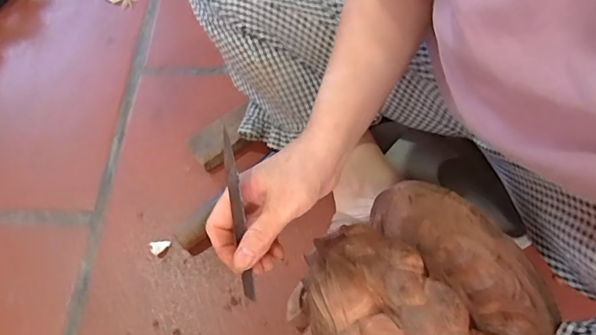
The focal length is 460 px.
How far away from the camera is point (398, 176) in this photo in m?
0.574

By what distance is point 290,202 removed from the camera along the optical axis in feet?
1.138

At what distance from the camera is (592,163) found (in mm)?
250

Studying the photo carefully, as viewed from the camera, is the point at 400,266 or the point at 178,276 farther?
the point at 178,276

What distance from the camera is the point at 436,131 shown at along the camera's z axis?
1.853 ft

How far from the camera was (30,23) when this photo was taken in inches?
30.67

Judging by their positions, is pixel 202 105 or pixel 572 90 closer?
pixel 572 90

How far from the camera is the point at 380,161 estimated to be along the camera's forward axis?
0.577 m

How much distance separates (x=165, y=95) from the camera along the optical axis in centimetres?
69.8

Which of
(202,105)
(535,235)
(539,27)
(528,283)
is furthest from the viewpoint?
(202,105)

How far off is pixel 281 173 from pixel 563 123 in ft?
0.627

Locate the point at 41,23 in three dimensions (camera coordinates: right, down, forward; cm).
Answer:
(-44.1, -24.8, 78.3)

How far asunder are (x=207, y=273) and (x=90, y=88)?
0.375 m

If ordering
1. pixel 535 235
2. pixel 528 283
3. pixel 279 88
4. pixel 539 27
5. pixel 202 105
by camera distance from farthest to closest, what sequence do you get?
pixel 202 105
pixel 279 88
pixel 535 235
pixel 528 283
pixel 539 27

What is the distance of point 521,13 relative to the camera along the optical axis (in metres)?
0.228

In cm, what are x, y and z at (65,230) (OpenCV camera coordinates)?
(-31.8, 8.6, 62.3)

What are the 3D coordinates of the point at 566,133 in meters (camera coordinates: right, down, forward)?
(0.153, -0.019, 0.259)

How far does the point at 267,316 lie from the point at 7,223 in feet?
1.253

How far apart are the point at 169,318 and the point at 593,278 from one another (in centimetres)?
45.1

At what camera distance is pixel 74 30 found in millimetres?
780

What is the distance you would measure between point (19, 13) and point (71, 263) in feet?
1.537

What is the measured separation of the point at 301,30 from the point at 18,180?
45.2 centimetres

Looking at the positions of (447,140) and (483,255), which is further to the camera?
(447,140)
